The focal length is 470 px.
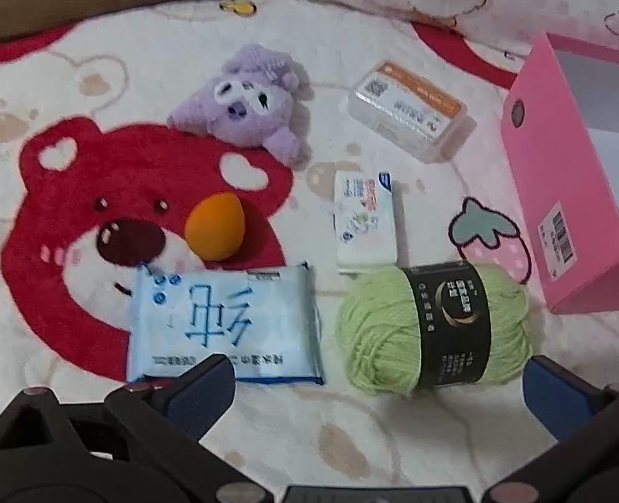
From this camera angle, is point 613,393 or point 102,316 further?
point 102,316

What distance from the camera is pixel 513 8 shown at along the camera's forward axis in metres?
0.405

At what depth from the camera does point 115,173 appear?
1.136 feet

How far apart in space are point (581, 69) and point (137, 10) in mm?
440

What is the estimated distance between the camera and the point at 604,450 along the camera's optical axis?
0.205 ft

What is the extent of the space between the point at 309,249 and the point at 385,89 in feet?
0.495

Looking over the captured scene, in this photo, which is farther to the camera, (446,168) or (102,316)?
(446,168)

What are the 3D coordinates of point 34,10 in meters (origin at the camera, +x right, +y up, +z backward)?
(-0.302, 0.250, -0.384)

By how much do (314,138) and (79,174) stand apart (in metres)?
0.198

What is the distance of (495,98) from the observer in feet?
1.360

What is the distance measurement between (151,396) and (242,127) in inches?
10.97

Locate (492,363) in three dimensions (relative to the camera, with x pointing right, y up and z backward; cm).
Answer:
(10.5, -6.6, -25.3)

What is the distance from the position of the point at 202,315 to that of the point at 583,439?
247mm

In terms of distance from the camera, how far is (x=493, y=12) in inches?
16.42

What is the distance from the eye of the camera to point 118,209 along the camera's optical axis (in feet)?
1.089

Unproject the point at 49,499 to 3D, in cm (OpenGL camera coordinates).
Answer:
(-4.0, -3.7, -5.5)

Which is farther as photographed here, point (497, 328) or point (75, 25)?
point (75, 25)

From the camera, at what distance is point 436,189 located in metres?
0.366

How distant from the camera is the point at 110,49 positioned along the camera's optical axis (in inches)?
15.82

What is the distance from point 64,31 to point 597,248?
52.6 centimetres

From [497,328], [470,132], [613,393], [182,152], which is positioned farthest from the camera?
[470,132]

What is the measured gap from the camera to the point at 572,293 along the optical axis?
0.285 metres

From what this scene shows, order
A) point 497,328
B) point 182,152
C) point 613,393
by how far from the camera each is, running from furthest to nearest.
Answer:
1. point 182,152
2. point 497,328
3. point 613,393
